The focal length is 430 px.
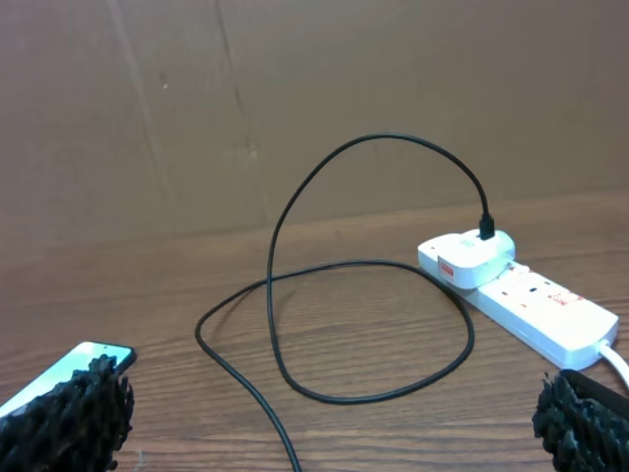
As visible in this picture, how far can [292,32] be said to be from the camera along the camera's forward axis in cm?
54.2

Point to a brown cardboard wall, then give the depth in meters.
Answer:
[321,91], 0.567 meters

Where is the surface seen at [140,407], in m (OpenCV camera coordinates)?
(-0.143, 0.142, 0.363)

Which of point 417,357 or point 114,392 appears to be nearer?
point 114,392

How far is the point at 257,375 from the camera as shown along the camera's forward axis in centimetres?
36.9

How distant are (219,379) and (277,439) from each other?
90 millimetres

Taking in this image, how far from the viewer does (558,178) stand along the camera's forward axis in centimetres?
57.0

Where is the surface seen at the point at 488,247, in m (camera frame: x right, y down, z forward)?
(0.158, 0.010, 0.375)

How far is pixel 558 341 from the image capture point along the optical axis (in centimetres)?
30.3

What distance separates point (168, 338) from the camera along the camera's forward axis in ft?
1.456

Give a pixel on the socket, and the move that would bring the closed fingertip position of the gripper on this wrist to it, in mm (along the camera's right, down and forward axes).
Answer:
(535, 304), offset (177, 23, 245)

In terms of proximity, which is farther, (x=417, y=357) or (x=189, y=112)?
(x=189, y=112)

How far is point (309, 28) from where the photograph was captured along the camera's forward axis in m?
0.538

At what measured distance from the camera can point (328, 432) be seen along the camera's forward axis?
30.2 cm

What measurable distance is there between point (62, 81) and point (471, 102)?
561mm

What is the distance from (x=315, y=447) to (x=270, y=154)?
419 mm

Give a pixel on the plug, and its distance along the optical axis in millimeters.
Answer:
(467, 257), 374 millimeters

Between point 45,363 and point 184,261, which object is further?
point 184,261

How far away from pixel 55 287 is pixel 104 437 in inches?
23.62

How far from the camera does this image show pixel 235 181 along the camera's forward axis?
2.098ft
